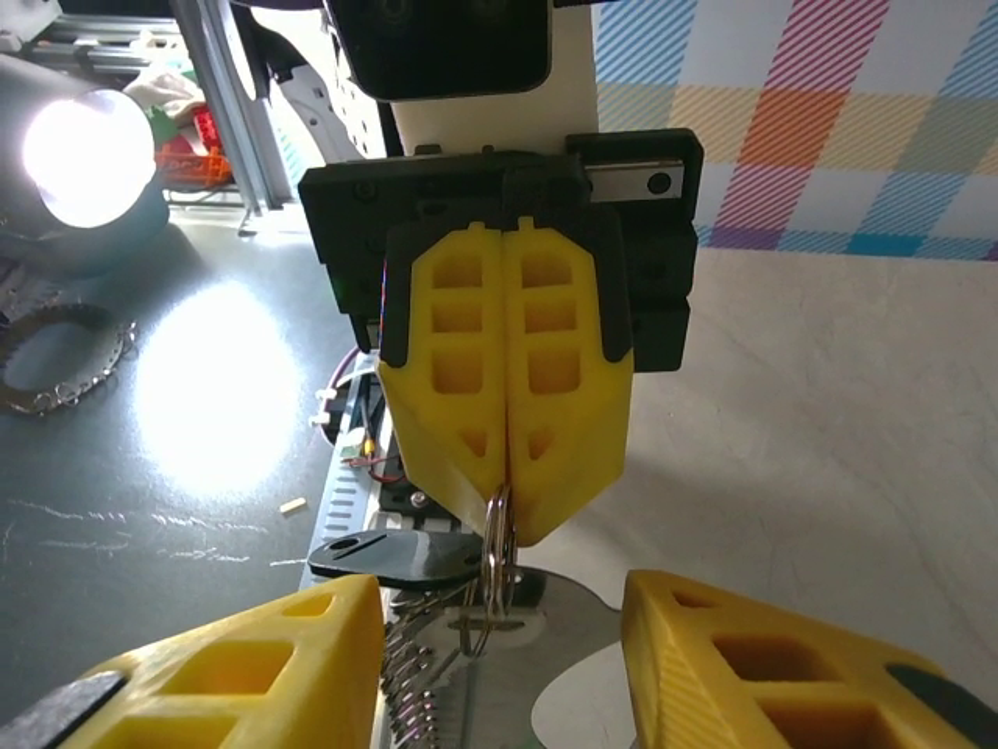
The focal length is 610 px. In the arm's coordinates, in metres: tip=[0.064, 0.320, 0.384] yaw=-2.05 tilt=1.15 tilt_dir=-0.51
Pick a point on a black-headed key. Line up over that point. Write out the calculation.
Black-headed key: at (390, 554)
Spot straight below the gripper: below the image
Error right in the image: about -0.020 m
Error up in the image: about 0.018 m
Image right, in the arm's axes = (cos(yaw), sin(yaw)) = (cos(-2.05), sin(-2.05)) = (-0.461, -0.887)
Image up, in the arm's axes = (-sin(yaw), cos(yaw)) = (0.887, -0.461)
Move = error right * image right + error up * image up = -0.020 * (-0.461, -0.887) + 0.018 * (0.887, -0.461) = (0.025, 0.009) m
New position = tip + move = (0.064, 0.320) + (0.025, 0.009) = (0.089, 0.329) m
Distance to move = sqrt(0.025^2 + 0.009^2) = 0.027 m
Lined up before moving (within 0.02 m)? 0.027 >= 0.02, so no
